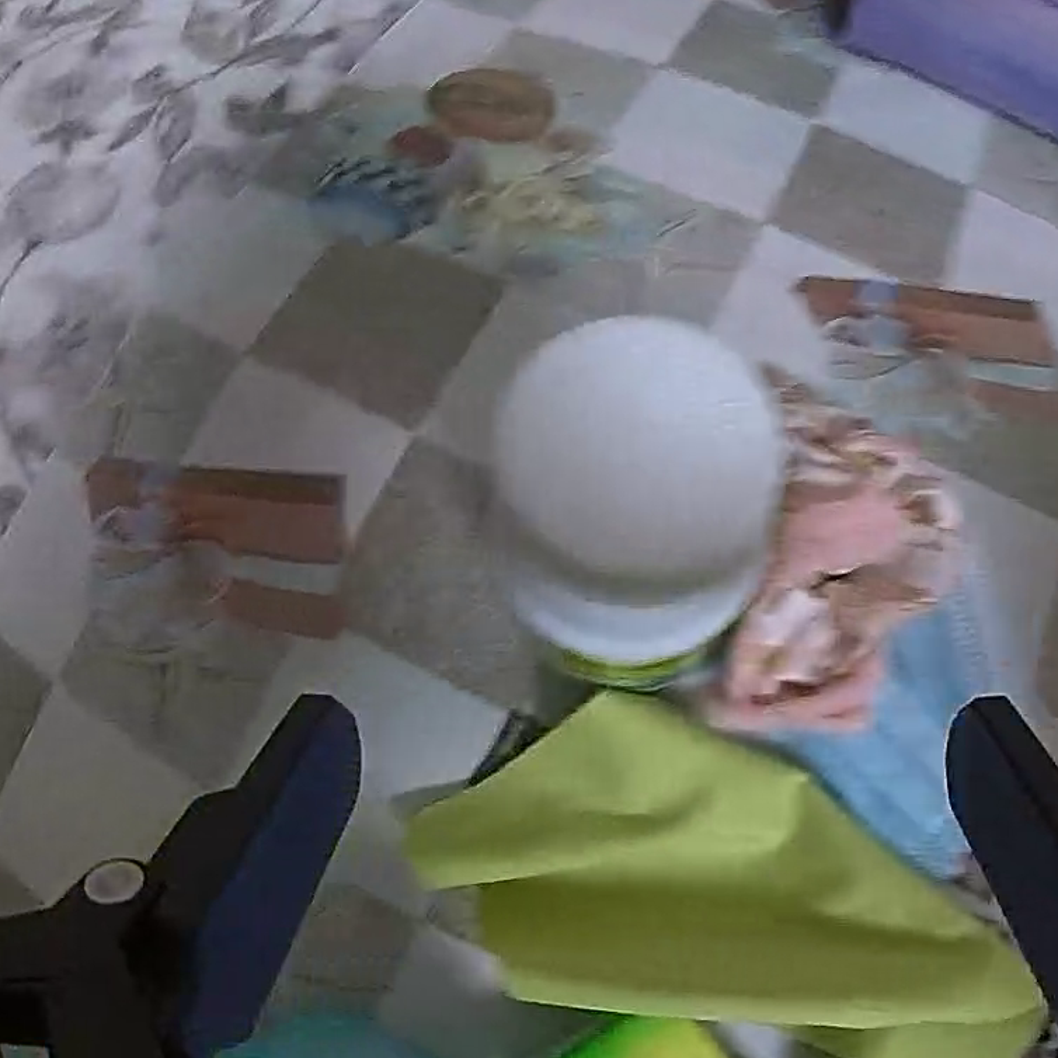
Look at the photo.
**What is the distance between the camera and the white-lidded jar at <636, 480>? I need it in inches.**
5.6 inches

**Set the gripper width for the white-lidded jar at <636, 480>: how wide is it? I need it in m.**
0.048 metres

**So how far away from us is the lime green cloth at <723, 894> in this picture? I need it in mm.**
202 millimetres

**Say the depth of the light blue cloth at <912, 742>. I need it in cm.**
20.9 centimetres

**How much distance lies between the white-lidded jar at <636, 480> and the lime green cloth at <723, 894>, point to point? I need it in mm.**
124 millimetres

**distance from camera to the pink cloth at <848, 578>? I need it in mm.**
206 millimetres

